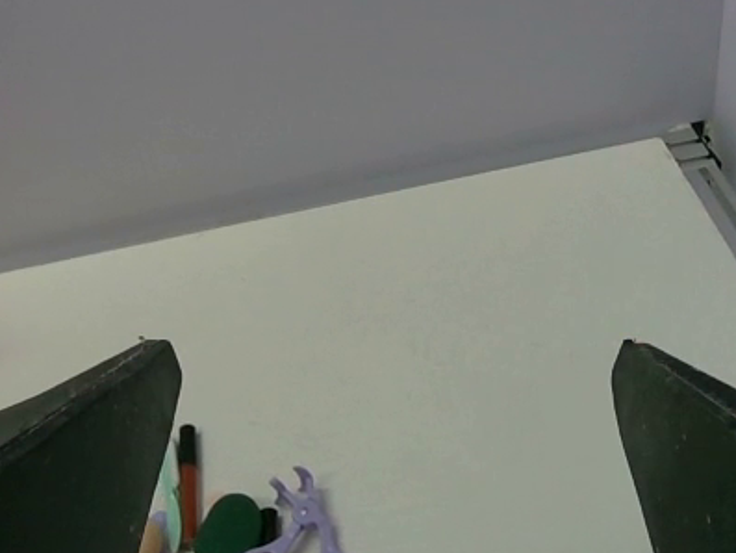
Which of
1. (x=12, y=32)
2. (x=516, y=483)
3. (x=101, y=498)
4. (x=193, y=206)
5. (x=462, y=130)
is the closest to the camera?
(x=101, y=498)

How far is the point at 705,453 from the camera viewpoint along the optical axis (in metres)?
0.103

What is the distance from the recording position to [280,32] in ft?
2.178

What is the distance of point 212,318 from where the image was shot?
682 millimetres

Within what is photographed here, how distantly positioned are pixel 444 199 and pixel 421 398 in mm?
242

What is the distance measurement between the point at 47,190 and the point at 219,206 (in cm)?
17.9

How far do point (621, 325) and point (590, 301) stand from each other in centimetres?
3.5

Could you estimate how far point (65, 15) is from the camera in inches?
25.34

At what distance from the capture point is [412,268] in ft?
2.192

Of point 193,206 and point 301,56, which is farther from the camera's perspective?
point 193,206

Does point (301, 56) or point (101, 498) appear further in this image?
point (301, 56)

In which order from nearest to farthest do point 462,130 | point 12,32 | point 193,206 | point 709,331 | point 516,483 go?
1. point 516,483
2. point 709,331
3. point 12,32
4. point 462,130
5. point 193,206

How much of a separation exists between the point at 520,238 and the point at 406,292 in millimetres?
116

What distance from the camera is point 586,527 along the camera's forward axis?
0.457 meters

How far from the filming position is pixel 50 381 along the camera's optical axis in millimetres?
669

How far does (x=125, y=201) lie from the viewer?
79.3 cm

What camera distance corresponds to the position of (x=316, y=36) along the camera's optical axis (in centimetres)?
66.7

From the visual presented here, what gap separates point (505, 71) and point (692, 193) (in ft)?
0.688

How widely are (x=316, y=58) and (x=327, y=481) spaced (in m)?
0.385

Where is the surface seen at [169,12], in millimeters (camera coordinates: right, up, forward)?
(-176, 235, 646)

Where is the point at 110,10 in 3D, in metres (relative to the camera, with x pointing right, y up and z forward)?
(-0.227, 0.235, 0.642)

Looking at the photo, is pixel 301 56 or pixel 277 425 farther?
pixel 301 56

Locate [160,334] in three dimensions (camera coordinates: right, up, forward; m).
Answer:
(-0.191, -0.054, 0.681)
